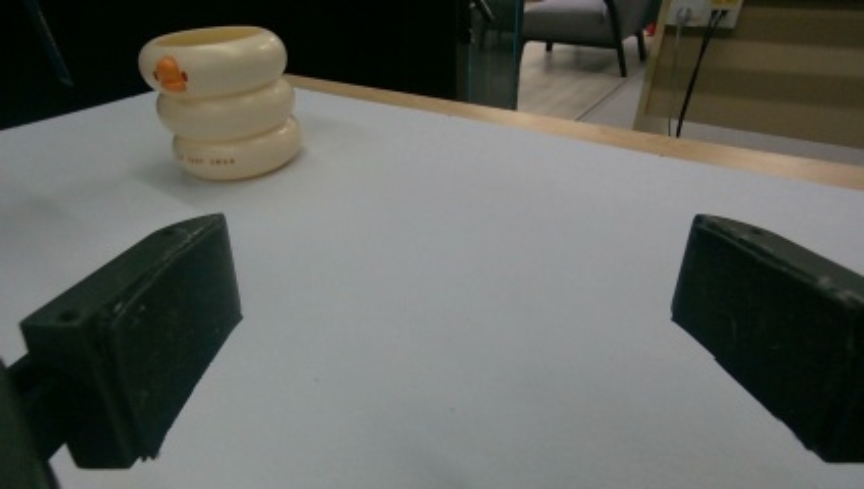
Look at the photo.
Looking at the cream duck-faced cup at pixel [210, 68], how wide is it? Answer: Around 97 mm across.
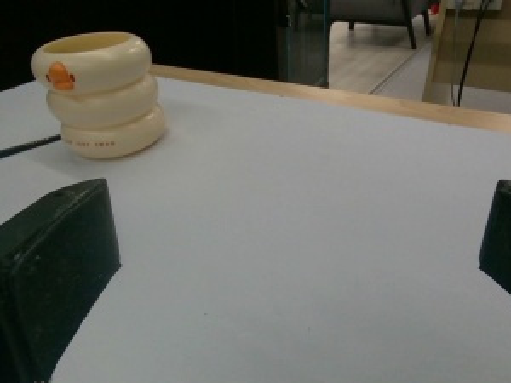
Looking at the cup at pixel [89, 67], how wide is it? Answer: Around 97 mm across.
